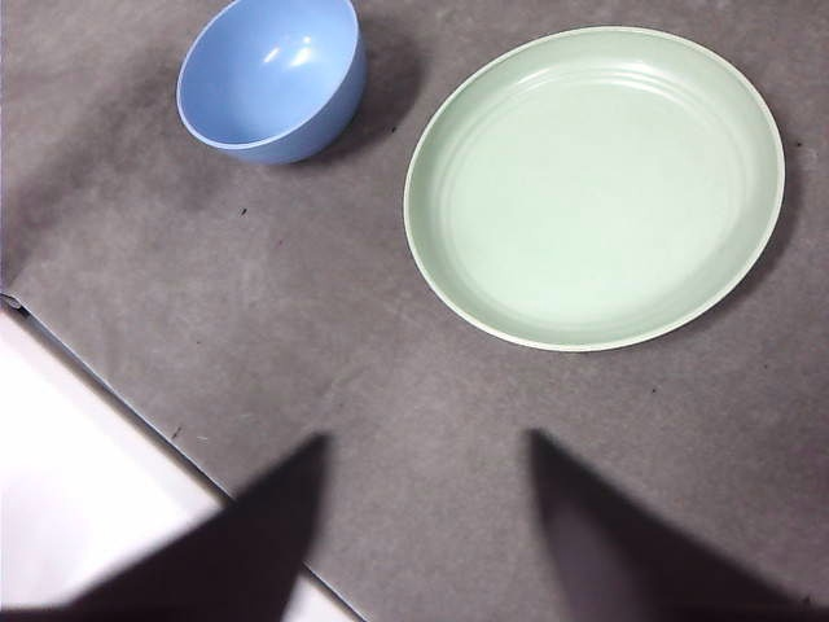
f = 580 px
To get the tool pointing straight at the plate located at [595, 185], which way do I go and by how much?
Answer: Depth aside, aligning with the plate needs a move of 3.9 inches to the right and 0.6 inches up.
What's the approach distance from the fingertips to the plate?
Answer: To be level with the plate, the gripper must still advance 9.5 inches.
